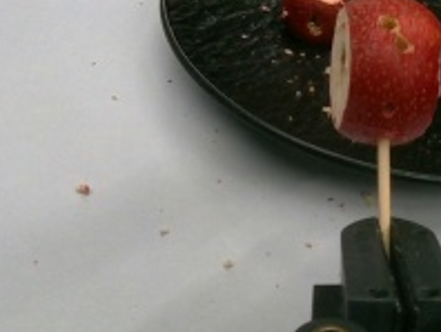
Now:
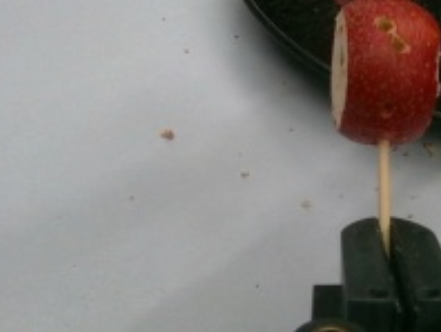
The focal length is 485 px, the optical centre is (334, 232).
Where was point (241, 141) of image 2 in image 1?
[164, 195]
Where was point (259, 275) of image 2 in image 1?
out of view
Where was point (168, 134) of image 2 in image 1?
[84, 190]
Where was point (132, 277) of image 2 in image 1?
out of view
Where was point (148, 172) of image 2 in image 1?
[57, 233]
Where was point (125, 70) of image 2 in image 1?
[45, 119]
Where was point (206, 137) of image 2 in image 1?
[125, 191]
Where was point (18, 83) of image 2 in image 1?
out of view
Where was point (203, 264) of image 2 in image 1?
out of view
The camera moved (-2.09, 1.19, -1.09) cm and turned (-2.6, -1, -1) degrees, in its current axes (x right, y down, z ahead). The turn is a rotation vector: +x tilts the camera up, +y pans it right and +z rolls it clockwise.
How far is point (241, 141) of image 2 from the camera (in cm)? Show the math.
Match in image 1: (164, 195)
Lens distortion: small
With the camera's turn undone = (164, 195) rotated by (2.6, 1, 1) degrees = (174, 170)
Parallax in x = 174 - 241 = -67 px
Pixels from centre = 174 - 334 = -160 px
Depth = (focal length * move right - pixels from centre * move ahead) / parallax = (485 * (-2.09) - (-160) * (-1.09)) / (-67) = (-1013.65 - 174.4) / (-67) = -1188.05 / (-67) = 17.7 cm
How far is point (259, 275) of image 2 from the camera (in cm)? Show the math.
Match in image 1: out of view, so can't triangulate
Depth by eye: about 14.6 cm
